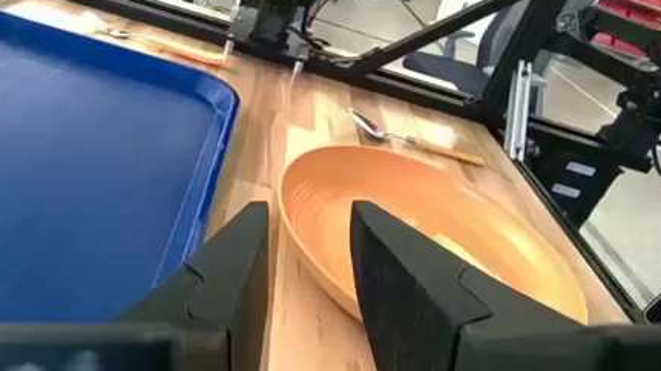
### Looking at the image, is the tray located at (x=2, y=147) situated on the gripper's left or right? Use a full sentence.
To center on the tray located at (x=2, y=147), the arm must translate left.

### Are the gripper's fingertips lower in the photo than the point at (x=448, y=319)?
No.

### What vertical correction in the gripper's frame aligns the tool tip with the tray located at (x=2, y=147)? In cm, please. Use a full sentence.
The up/down move of the end effector in its own frame that lines it up with the tray located at (x=2, y=147) is 8.3 cm down.

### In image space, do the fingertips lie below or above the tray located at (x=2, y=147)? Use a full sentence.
The fingertips appear below the tray located at (x=2, y=147) in the photo.

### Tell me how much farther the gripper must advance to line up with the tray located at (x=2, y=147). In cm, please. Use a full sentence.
The approach-axis offset between the TCP and the tray located at (x=2, y=147) is 26.6 cm.

